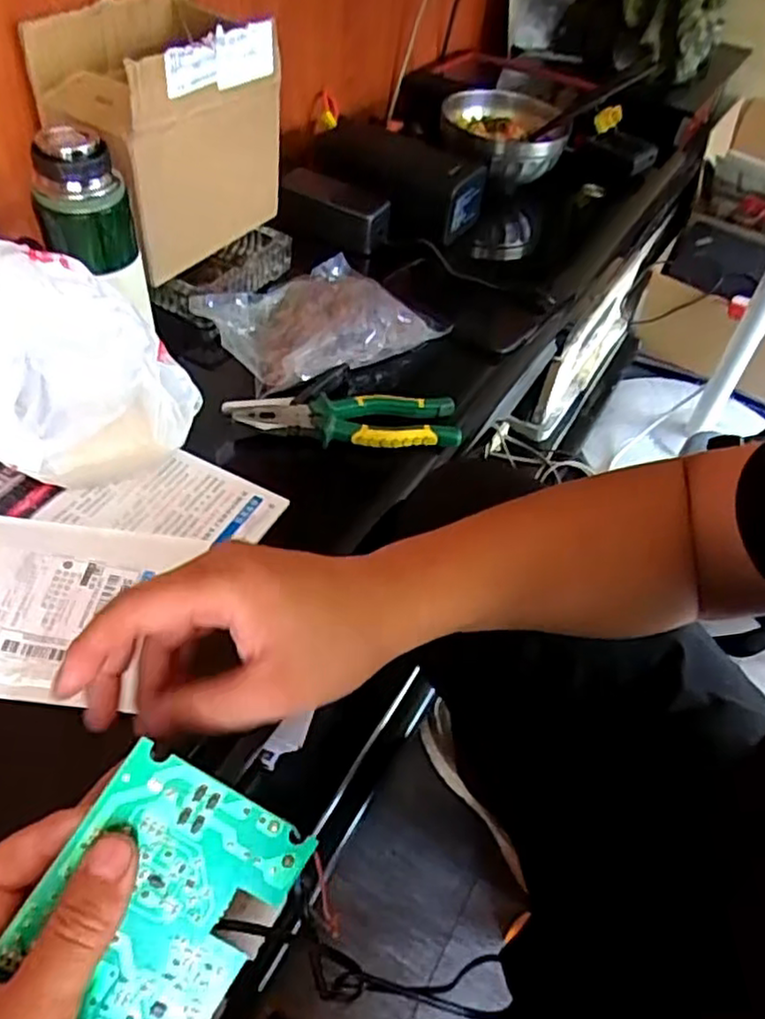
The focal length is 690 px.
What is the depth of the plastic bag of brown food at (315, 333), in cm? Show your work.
Edge pixels: (189, 303), (441, 336)
True size across the view ~ 24.6 cm
Apparent size = sqrt((441 - 189)**2 + (336 - 303)**2) = 254 px
Distance = focal length * true size / apparent size = 690 * 24.6 / 254 = 66.8 cm
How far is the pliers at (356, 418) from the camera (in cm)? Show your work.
Edge pixels: (221, 412), (453, 412)
True size across the view ~ 20.3 cm
Apparent size = 453 - 221 = 232 px
Distance = focal length * true size / apparent size = 690 * 20.3 / 232 = 60.4 cm
